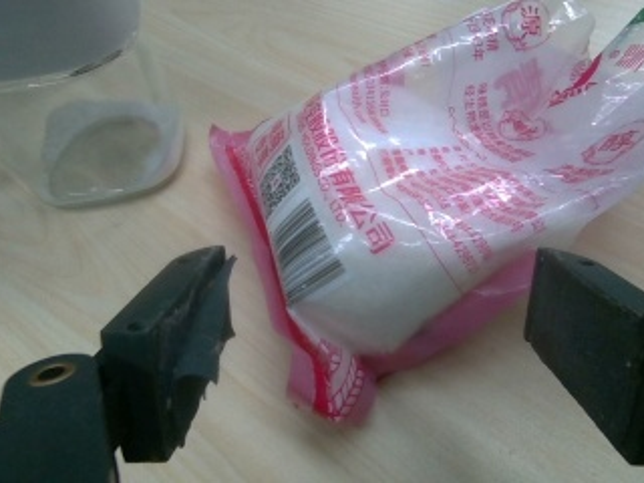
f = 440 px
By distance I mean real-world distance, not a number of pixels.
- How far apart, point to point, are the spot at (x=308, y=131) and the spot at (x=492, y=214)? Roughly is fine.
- 7 cm
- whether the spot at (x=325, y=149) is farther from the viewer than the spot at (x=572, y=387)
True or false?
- true
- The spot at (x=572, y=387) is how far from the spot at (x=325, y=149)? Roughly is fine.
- 10 cm
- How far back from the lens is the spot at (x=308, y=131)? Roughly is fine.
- 15 cm
